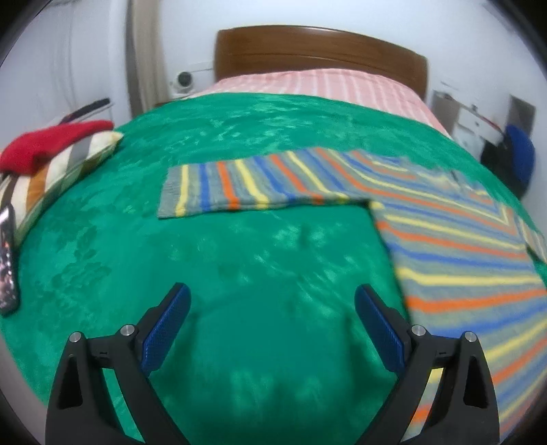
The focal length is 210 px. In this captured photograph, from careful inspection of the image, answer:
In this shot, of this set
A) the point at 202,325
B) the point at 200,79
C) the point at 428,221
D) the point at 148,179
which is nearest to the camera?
the point at 202,325

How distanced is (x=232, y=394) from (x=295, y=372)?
3.9 cm

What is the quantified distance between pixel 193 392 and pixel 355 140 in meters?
0.462

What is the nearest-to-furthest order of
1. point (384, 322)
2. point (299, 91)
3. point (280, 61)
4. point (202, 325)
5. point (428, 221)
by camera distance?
point (384, 322) < point (202, 325) < point (428, 221) < point (299, 91) < point (280, 61)

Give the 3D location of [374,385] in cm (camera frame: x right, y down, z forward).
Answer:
(6.4, 10.0, 9.0)

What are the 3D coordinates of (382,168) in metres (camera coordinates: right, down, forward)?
(0.181, -0.091, 0.299)

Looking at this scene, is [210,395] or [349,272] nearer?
[210,395]

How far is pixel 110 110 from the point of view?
3.994 feet

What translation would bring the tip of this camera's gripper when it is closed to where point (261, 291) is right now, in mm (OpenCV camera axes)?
(-6, 12, 11)

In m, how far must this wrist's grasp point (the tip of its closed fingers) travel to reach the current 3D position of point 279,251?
0.042

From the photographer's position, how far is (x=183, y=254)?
16.2 centimetres

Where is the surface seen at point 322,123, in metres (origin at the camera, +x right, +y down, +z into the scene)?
(0.128, -0.247, 0.463)

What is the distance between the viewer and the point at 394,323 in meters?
0.070

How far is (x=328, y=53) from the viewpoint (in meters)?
1.128

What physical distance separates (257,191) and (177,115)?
48.6cm

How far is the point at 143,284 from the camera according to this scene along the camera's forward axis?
137mm

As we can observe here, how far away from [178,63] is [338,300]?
218.7 cm

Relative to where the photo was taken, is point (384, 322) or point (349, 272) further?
point (349, 272)

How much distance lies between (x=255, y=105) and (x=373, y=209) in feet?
1.752

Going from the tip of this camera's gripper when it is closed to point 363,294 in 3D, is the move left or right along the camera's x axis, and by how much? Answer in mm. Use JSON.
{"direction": "right", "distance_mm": 50}

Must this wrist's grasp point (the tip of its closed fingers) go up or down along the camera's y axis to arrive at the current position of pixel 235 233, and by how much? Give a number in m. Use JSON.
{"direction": "up", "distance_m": 0.027}

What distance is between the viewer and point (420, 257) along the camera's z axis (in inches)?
6.15

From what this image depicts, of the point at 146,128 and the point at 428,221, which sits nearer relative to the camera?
the point at 428,221

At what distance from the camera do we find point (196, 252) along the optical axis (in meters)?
0.165

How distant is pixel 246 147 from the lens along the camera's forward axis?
1.044ft

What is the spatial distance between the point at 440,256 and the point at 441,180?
0.748 feet

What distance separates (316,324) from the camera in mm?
125
